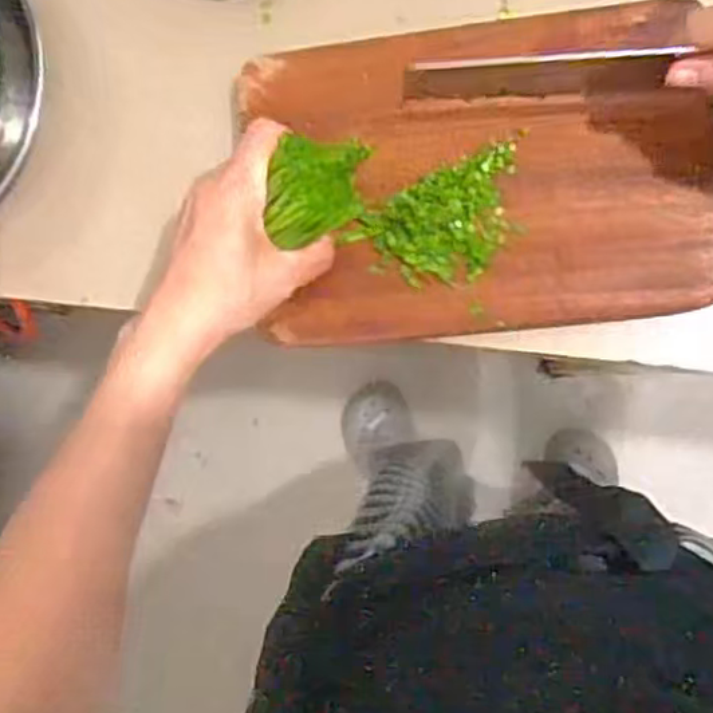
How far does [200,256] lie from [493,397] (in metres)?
1.01

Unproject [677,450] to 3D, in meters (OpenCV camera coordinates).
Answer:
(0.525, 0.158, 1.371)

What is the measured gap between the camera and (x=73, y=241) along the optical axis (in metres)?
0.75

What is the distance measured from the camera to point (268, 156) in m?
0.46

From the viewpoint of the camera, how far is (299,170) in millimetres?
444

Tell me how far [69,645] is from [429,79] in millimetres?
366

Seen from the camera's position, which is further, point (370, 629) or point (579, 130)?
point (579, 130)

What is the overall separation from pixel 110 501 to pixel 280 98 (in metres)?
0.28

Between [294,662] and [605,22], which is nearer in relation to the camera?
[294,662]

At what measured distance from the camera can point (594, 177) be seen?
510mm

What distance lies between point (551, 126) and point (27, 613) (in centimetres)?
38.7

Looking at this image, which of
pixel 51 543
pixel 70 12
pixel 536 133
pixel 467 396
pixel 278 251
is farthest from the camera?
pixel 467 396

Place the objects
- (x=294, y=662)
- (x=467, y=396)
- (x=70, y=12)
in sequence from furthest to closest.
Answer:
(x=467, y=396)
(x=70, y=12)
(x=294, y=662)

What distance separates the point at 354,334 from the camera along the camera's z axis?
1.761 feet

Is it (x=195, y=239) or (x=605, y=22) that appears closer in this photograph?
(x=195, y=239)

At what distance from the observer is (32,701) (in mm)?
360

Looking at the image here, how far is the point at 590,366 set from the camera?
137.4cm

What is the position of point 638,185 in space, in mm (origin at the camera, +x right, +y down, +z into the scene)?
(165, -98, 503)

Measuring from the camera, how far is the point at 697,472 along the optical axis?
4.498 ft

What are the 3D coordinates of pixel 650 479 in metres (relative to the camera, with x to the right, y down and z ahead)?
(0.485, 0.205, 1.376)

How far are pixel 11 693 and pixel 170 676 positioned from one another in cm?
117.3

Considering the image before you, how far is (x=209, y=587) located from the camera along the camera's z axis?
4.786 feet

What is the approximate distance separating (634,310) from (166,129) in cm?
44.9
